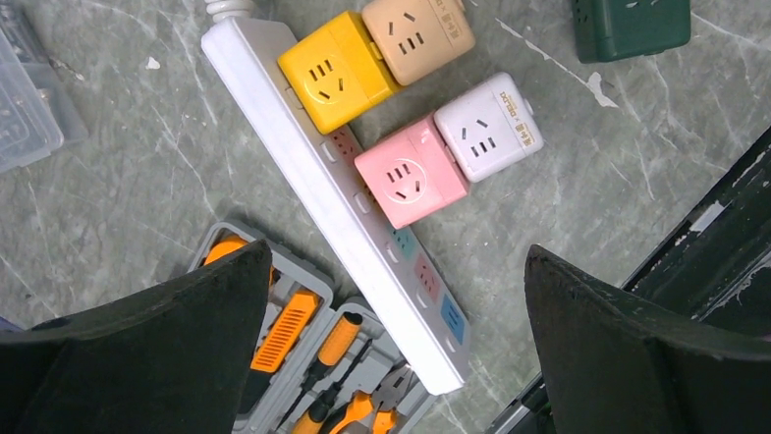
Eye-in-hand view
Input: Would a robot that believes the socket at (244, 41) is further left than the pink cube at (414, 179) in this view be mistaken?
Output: No.
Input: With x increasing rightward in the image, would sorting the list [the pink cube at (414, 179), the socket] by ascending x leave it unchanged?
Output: No.
